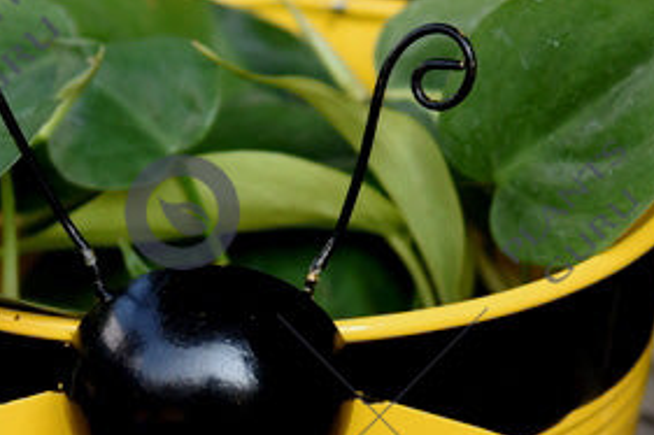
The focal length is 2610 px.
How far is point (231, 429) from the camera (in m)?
0.462
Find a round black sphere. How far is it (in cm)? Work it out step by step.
Location: (208, 391)
Opposite edges: (70, 389), (345, 391)
Span in the image = sqrt((345 - 70)^2 + (391 - 389)^2) = 275 px
True span ≈ 4.9 cm
Distance = focal length * true span / span in the image = 2610 * 4.9 / 275 = 46.5 cm
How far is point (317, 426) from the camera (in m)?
0.472
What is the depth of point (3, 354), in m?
0.496
